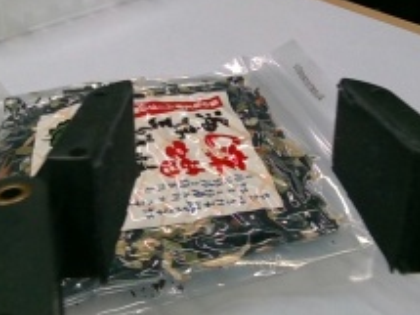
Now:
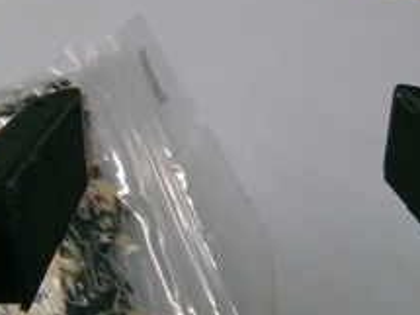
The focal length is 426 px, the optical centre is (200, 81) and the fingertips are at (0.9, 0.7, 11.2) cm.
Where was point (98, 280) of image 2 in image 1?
[304, 193]
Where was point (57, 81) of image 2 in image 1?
[236, 77]
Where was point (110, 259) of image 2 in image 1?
[306, 183]
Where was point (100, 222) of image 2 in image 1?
[292, 161]
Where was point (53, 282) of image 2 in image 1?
[272, 189]
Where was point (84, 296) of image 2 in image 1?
[296, 201]
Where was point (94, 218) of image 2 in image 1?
[290, 157]
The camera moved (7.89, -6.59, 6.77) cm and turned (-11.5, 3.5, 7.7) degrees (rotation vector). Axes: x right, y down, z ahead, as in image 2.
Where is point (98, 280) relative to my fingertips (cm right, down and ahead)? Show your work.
Same point in image 1: (304, 193)
Lens distortion: small
Without the rotation = (304, 193) rotated by (11.5, -3.5, -7.7) degrees = (282, 92)
Disparity in y = 92 - 280 = -188 px
Pixels from centre = 92 - 81 = 11 px
Depth = (focal length * move down - pixels from centre * move ahead) / disparity = (426 * (-6.59) - 11 * 6.77) / (-188) = (-2807.34 - 74.47) / (-188) = -2881.81 / (-188) = 15.3 cm
Right of the camera = (x - centre x) * depth / focal length = (98 - 200) * 15.3 / 426 = -3.7 cm
Down from the camera = (y - centre y) * depth / focal length = (280 - 81) * 15.3 / 426 = 7.1 cm
From the fingertips = (right, down, depth) - fingertips = (-3.7, 7.1, 15.3) - (0.9, 0.7, 11.2) = (-4.6, 6.4, 4.1) cm
Would the fingertips close on that exact spot? no
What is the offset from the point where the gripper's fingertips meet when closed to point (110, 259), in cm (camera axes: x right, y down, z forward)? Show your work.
Same point in image 1: (306, 183)
Lens distortion: small
Without the rotation = (306, 183) rotated by (11.5, -3.5, -7.7) degrees = (283, 82)
Disparity in y = 82 - 259 = -177 px
Pixels from centre = 82 - 81 = 1 px
Depth = (focal length * move down - pixels from centre * move ahead) / disparity = (426 * (-6.59) - 1 * 6.77) / (-177) = (-2807.34 - 6.77) / (-177) = -2814.11 / (-177) = 15.9 cm
Right of the camera = (x - centre x) * depth / focal length = (110 - 200) * 15.9 / 426 = -3.4 cm
Down from the camera = (y - centre y) * depth / focal length = (259 - 81) * 15.9 / 426 = 6.6 cm
From the fingertips = (right, down, depth) - fingertips = (-3.4, 6.6, 15.9) - (0.9, 0.7, 11.2) = (-4.3, 5.9, 4.7) cm
Would the fingertips close on that exact spot? no
